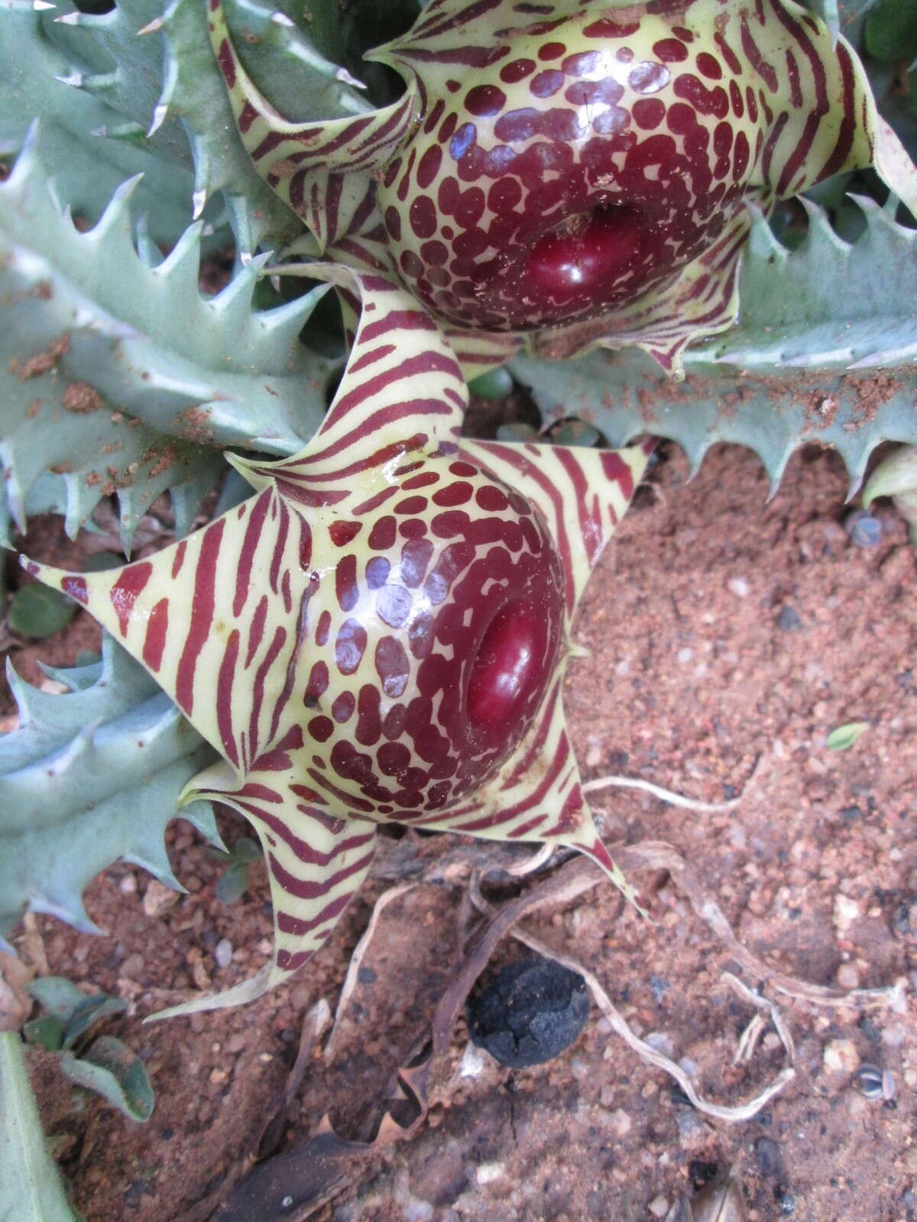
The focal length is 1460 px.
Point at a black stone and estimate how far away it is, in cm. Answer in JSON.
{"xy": [529, 1012], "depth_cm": 12.2}
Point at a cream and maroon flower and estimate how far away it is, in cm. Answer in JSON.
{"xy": [378, 626], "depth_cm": 10.1}
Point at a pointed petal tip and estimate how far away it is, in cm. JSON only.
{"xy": [224, 996], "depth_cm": 11.2}
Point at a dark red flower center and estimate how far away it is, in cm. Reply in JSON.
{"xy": [507, 667], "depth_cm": 10.6}
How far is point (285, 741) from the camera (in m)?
0.106
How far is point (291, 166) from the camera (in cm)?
10.6
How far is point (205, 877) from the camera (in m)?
0.133
